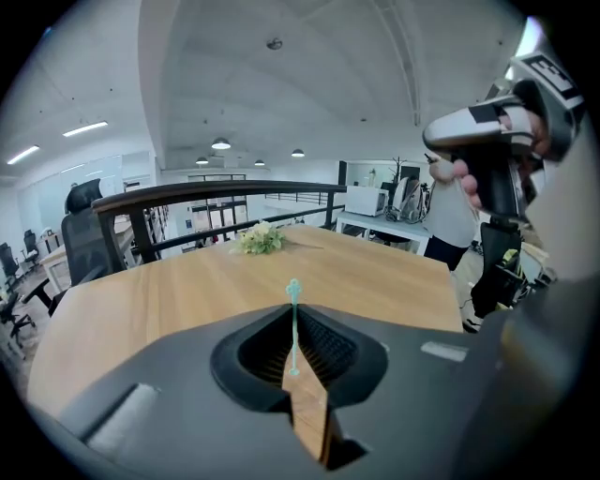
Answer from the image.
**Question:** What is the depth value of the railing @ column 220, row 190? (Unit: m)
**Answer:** Looking through the camera, the railing @ column 220, row 190 is about 0.60 meters away.

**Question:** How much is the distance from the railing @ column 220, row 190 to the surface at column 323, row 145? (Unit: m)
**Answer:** Between the railing @ column 220, row 190 and the surface at column 323, row 145, the distance is 6.60 meters.

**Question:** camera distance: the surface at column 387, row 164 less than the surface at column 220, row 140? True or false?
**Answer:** false

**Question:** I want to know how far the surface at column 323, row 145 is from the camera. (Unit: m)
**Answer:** In this image, the depth of the surface at column 323, row 145 is roughly 5.65 meters.

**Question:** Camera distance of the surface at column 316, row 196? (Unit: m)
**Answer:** The camera is separated from the surface at column 316, row 196 by 6.89 meters.

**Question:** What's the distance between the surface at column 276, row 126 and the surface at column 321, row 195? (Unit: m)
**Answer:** Going straight from the surface at column 276, row 126 to the surface at column 321, row 195 covers 3.62 meters.

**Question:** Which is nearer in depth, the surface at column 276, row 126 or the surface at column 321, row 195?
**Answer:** Of the surface at column 276, row 126 and the surface at column 321, row 195, the camera is closer to the surface at column 276, row 126.

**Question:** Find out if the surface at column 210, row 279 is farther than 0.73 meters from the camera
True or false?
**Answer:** false

